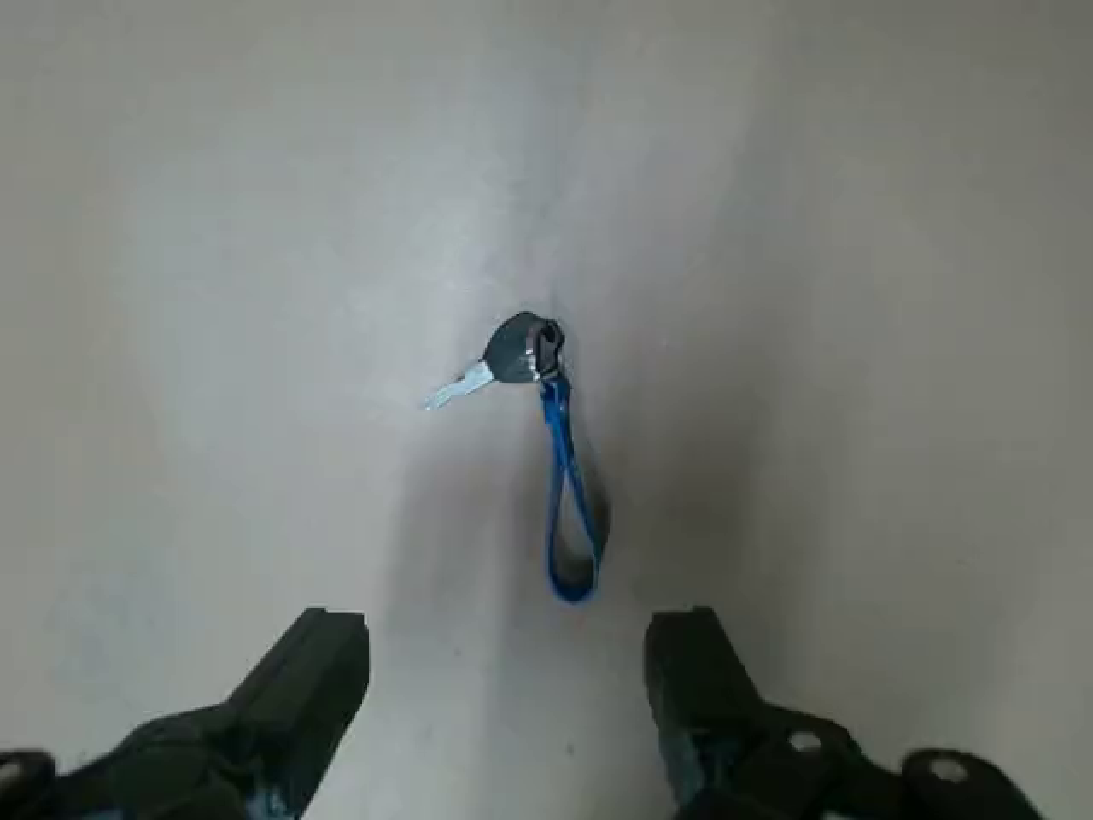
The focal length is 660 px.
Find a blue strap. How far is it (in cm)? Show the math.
Position in the image: (574, 573)
Edge pixels: (569, 384), (576, 601)
Size in the image = √((576 - 569)² + (601 - 384)²) = 217 px
Real size ≈ 9.8 cm
Distance from the camera = focal length · real size / size in the image = 660 · 9.8 / 217 = 29.8 cm
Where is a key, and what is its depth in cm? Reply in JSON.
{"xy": [521, 349], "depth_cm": 27.3}
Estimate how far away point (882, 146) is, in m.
0.276
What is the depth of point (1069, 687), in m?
0.306
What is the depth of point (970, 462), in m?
0.293
